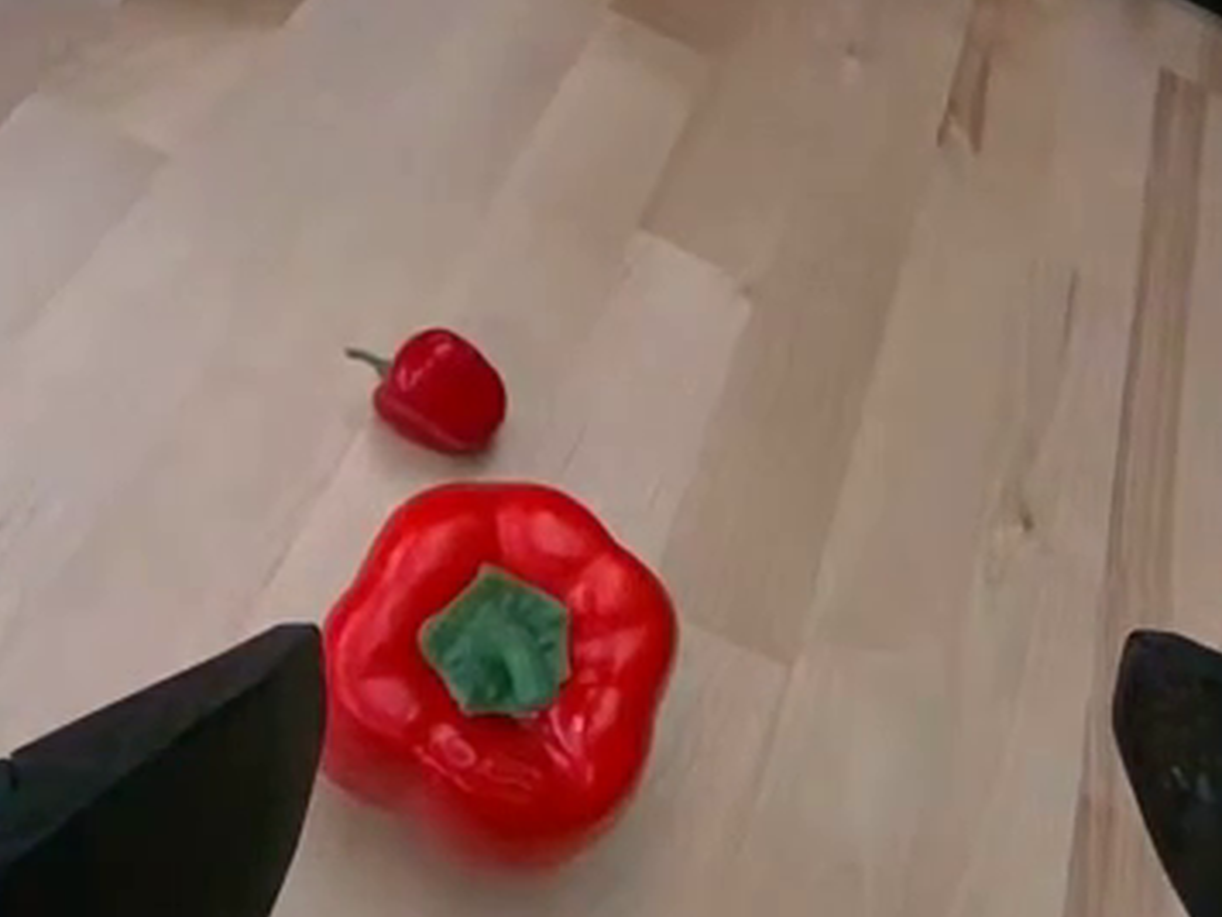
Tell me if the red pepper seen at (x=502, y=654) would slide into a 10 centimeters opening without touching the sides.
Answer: yes
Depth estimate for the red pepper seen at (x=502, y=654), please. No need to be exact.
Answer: 21 centimeters
